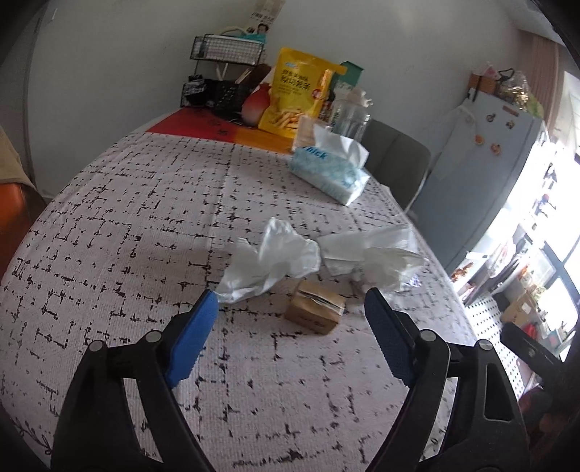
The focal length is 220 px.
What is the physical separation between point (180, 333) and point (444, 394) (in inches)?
10.91

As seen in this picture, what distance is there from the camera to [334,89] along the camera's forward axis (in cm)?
78.4

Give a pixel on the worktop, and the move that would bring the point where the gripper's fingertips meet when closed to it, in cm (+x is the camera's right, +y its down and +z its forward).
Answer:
(127, 218), offset (-19.6, -5.2, 8.6)

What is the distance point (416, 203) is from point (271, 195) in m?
1.270

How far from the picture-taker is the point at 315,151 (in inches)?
16.25

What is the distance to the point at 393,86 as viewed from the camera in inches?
32.87

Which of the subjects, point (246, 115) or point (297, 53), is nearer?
point (297, 53)

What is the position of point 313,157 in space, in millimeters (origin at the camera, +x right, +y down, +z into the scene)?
(45, -145, 409)

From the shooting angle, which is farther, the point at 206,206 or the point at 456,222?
the point at 456,222

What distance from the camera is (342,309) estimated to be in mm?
189

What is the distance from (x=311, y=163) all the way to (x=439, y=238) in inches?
43.05

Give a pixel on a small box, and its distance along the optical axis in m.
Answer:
(314, 309), 0.181 m

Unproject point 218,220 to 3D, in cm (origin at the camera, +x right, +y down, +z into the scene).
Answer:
(-8.8, -1.5, 26.8)

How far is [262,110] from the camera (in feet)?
2.016

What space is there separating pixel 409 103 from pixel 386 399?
1.234 meters

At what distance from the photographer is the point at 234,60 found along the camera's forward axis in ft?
1.982

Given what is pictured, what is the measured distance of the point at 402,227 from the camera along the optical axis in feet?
0.860

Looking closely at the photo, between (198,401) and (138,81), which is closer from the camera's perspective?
(198,401)

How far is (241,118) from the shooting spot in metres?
0.666
